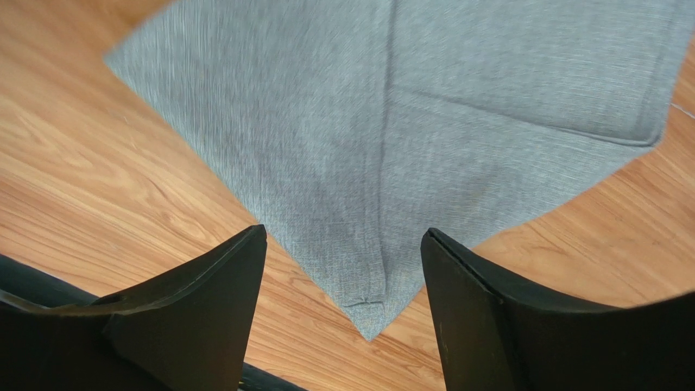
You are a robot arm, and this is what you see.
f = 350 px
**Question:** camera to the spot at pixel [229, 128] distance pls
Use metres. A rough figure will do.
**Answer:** 0.22

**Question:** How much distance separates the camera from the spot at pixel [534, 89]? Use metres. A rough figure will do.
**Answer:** 0.22

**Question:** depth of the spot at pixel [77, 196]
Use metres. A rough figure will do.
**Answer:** 0.22

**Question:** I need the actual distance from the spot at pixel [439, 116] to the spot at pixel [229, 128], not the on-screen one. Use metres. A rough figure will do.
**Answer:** 0.13

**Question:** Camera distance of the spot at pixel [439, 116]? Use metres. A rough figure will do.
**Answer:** 0.22

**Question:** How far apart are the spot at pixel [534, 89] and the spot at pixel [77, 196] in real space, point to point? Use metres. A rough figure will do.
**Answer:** 0.30

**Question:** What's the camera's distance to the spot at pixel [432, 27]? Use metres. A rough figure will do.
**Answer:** 0.21

